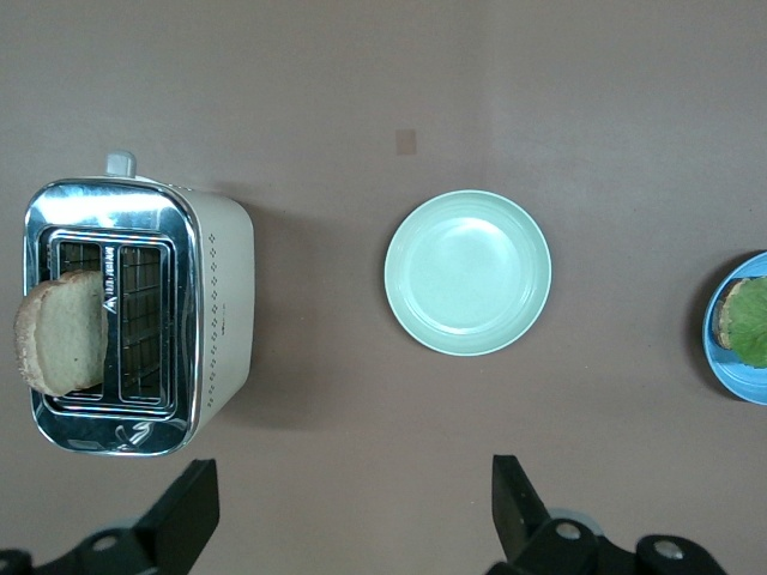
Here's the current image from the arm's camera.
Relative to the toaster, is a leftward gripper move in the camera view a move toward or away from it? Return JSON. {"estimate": "toward"}
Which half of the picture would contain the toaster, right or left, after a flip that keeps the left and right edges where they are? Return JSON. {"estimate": "left"}
